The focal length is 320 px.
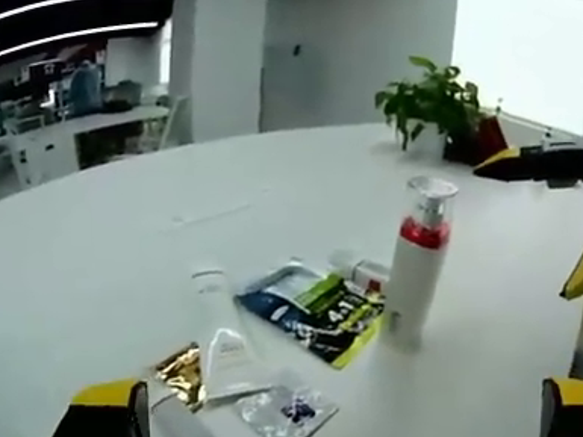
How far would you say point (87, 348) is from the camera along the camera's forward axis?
27.7 centimetres

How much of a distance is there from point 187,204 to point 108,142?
284.6 centimetres

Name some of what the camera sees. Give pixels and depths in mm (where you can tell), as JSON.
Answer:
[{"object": "pump bottle", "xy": [412, 262], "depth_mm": 253}, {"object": "clear squeeze tube", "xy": [221, 348]}, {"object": "round white table", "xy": [67, 254]}, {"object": "clear sachet", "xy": [286, 415]}, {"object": "gold sachet", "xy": [179, 377], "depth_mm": 256}]

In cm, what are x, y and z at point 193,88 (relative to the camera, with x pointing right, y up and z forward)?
(-89.8, 113.9, 258.6)

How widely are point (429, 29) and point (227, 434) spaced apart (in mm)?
2821

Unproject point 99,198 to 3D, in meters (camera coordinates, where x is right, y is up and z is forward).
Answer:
(-0.453, 0.052, 0.653)

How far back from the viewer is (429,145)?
97.7 centimetres

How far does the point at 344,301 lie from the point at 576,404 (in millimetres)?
307

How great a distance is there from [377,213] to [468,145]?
2.072ft

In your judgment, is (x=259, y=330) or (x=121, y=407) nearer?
(x=121, y=407)

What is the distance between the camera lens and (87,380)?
241 mm

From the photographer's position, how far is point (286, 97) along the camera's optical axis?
11.394ft

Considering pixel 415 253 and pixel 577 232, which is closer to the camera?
pixel 415 253

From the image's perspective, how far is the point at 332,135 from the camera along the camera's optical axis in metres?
1.287

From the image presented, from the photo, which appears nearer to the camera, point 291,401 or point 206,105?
point 291,401

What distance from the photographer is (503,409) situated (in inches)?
8.06

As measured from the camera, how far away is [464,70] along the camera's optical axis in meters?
2.029

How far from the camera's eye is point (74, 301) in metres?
0.342
